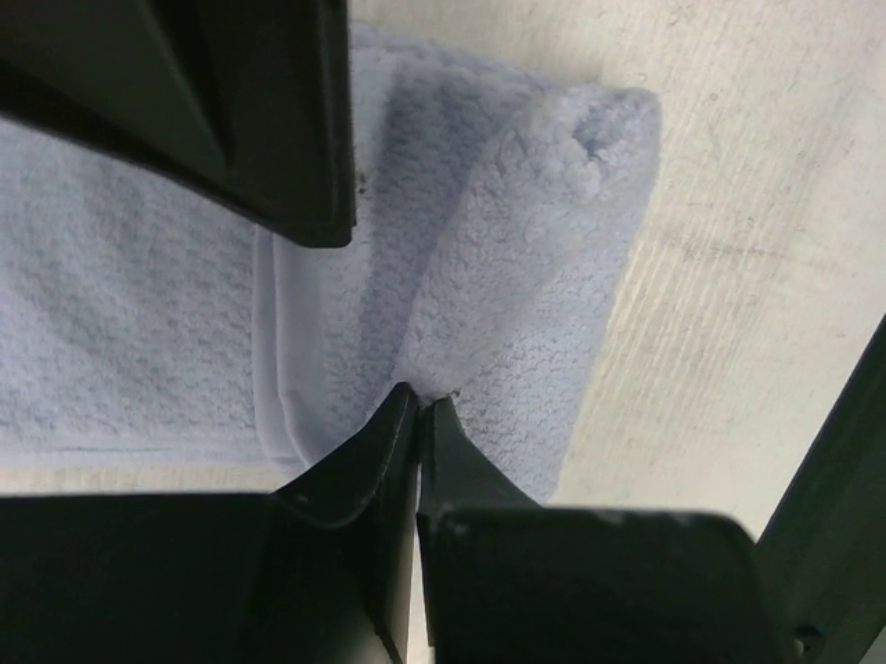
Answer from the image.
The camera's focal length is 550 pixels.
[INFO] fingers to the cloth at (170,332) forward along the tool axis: 1.0 centimeters
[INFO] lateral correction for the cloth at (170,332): Left
